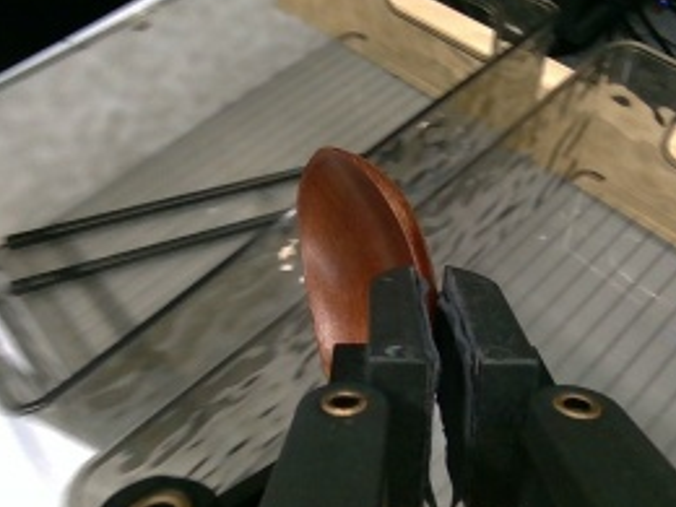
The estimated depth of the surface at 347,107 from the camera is thirty-three centimetres.
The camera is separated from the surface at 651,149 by twenty-five centimetres.
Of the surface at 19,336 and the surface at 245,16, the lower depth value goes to the surface at 19,336.
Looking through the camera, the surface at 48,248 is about thirty centimetres away.
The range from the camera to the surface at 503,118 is twenty-six centimetres.
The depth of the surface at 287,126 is thirty-three centimetres.
